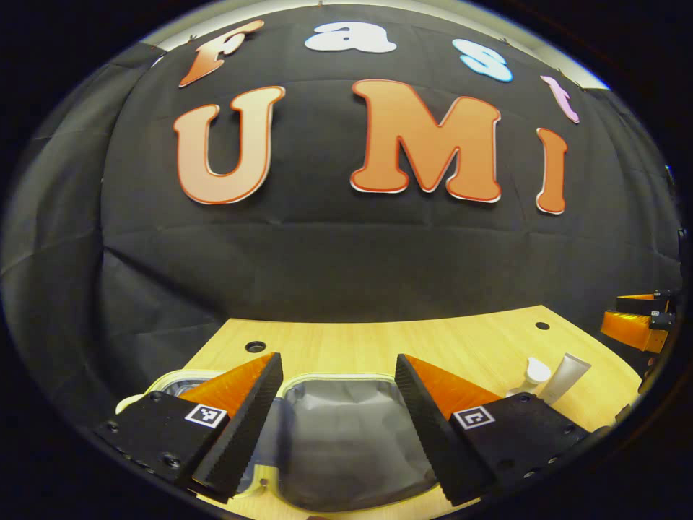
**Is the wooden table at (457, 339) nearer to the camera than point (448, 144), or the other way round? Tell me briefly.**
Point (448, 144) is in front.

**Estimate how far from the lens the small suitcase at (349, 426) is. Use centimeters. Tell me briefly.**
Roughly 27.9 cm.

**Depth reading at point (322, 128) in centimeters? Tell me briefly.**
Its depth is about 40.9 cm.

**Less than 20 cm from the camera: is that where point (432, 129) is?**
no

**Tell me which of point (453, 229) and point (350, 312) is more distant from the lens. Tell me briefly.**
Point (350, 312) is farther.

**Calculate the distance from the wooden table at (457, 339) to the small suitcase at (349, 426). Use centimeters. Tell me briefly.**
About 37.0 cm.

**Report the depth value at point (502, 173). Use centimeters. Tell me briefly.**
45.5 cm from the camera.

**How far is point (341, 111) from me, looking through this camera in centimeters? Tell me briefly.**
The depth is 39.7 cm.

